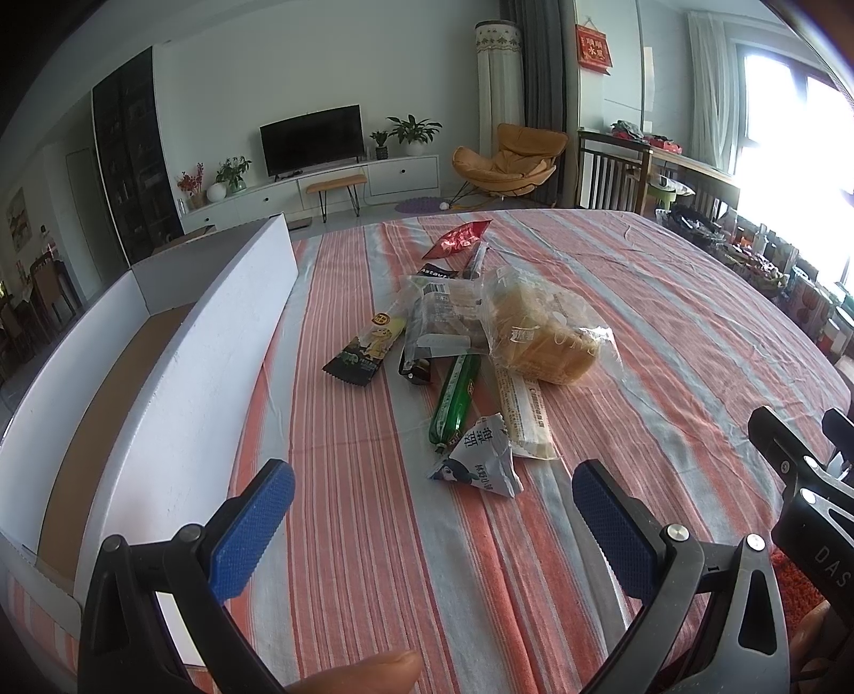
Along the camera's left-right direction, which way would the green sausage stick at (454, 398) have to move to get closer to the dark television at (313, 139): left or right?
Left

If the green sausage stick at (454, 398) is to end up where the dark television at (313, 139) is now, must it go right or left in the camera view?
Left

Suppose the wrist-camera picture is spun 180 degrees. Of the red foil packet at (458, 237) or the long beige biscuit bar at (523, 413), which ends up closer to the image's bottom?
The red foil packet

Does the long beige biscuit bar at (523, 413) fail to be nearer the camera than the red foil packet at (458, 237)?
No

